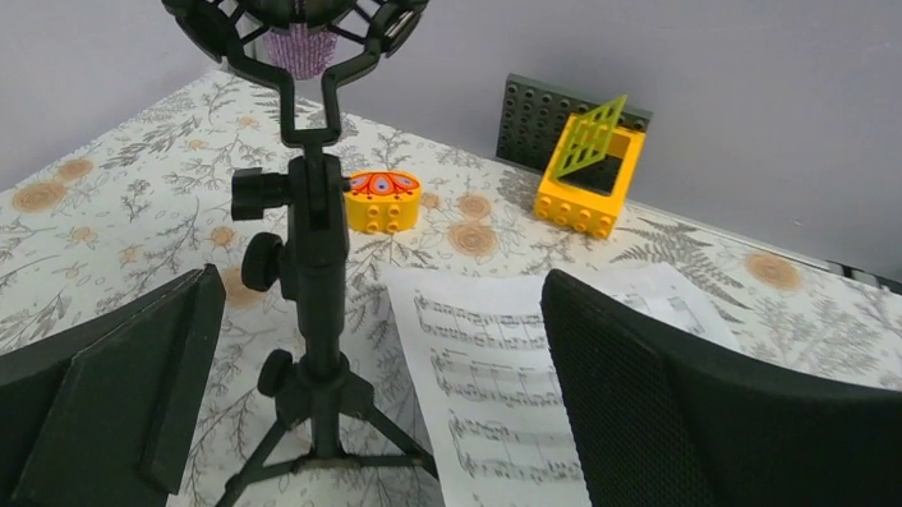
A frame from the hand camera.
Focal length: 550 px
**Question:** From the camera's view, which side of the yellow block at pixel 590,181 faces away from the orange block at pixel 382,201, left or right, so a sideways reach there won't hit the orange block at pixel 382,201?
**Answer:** right

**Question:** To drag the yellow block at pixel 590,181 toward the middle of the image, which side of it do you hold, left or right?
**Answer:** left

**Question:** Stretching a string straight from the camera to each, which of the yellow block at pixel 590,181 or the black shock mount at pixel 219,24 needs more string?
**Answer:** the yellow block

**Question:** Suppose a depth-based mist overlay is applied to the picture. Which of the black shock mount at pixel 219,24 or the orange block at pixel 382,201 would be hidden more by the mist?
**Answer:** the orange block

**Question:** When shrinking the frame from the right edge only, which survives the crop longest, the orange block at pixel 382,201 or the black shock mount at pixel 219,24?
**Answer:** the black shock mount

